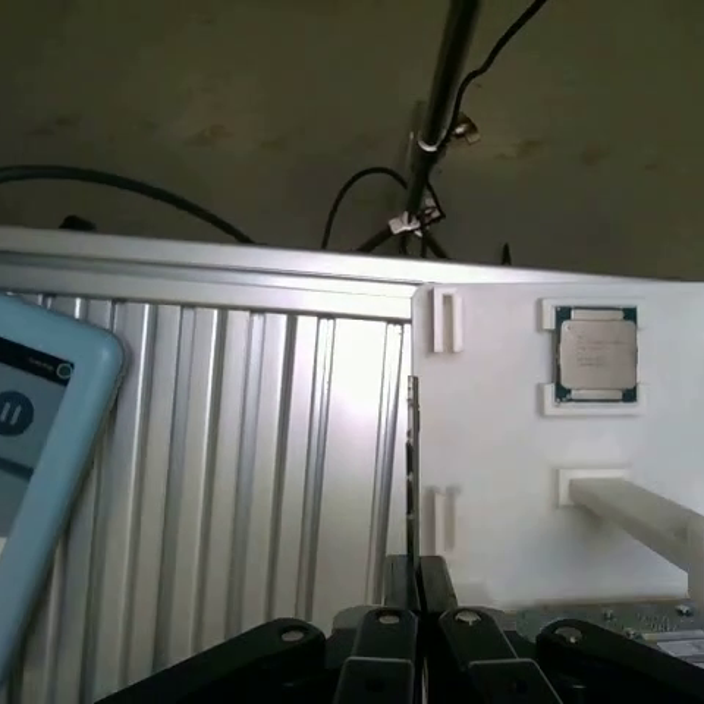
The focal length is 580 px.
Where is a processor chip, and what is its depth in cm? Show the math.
Pixel: (596, 358)
Endpoints: (596, 308), (596, 401)
Apparent size = 401 − 308 = 93 px
Actual size ≈ 5.0 cm
Distance from the camera = focal length × actual size / apparent size = 580 × 5.0 / 93 = 31.2 cm
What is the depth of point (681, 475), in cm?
31.8
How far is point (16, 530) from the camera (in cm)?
29.1
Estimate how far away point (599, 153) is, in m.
1.19
